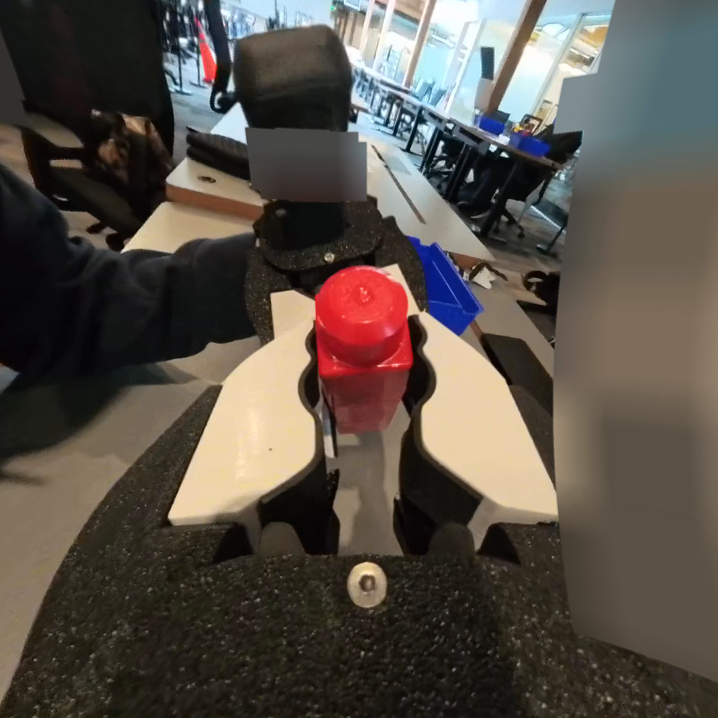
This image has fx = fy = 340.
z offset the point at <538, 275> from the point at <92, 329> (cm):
247
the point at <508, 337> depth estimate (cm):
64
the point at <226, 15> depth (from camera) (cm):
439
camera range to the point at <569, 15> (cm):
468
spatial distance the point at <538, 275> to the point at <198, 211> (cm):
280
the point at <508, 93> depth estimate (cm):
476
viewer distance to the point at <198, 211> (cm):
66
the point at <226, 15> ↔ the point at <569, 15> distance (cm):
479
